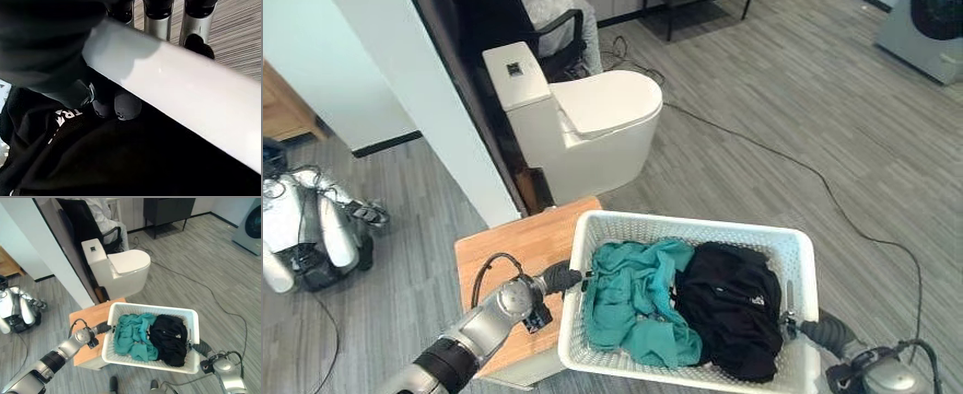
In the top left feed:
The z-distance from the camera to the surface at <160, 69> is 8.0 centimetres.
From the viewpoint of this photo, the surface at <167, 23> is 10.3 centimetres away.
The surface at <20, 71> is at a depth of 7.2 centimetres.
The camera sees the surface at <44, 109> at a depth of 15.7 centimetres.
